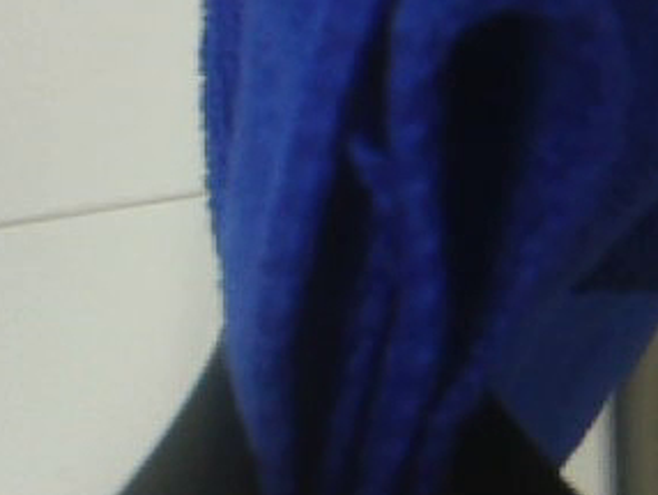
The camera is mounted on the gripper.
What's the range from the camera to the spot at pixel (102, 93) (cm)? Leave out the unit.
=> 63.8
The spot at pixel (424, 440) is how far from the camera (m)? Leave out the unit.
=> 0.094
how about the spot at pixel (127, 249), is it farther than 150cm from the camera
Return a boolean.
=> false
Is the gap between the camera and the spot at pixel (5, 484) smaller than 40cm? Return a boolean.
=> false
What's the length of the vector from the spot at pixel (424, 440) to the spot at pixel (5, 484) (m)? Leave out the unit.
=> 0.536
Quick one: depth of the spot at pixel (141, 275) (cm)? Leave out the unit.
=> 59.2
